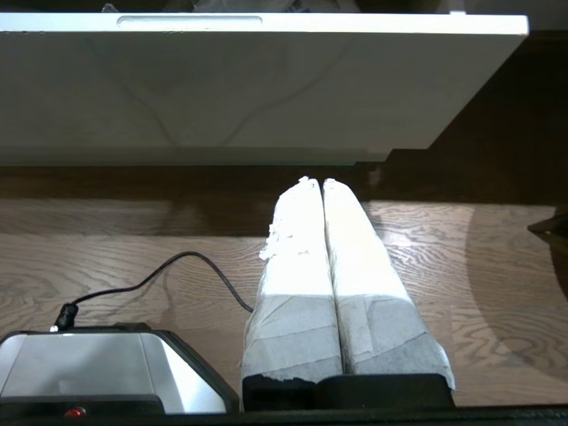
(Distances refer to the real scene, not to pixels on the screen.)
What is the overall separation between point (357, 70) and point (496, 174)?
564mm

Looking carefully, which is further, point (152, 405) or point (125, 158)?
point (125, 158)

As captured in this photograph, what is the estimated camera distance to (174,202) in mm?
892

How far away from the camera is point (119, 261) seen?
2.820 feet

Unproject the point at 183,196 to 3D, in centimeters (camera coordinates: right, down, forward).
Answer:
(-23.7, -4.0, 89.5)

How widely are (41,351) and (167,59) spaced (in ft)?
1.624

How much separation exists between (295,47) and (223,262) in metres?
0.523

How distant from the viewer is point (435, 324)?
80.2cm

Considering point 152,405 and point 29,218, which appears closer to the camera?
point 152,405

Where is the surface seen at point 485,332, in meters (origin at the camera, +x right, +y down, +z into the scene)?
(0.430, 0.256, 0.800)

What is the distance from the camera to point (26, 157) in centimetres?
81.8

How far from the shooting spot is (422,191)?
2.878 feet

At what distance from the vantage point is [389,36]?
0.439 meters

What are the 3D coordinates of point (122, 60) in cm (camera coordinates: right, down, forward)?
(-20.8, -19.6, 48.6)

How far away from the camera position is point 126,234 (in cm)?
87.5

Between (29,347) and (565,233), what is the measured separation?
1074mm

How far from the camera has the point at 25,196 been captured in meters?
0.903

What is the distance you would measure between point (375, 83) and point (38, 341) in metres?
0.652

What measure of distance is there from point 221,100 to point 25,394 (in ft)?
1.807

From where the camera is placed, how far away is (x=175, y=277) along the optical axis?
847mm
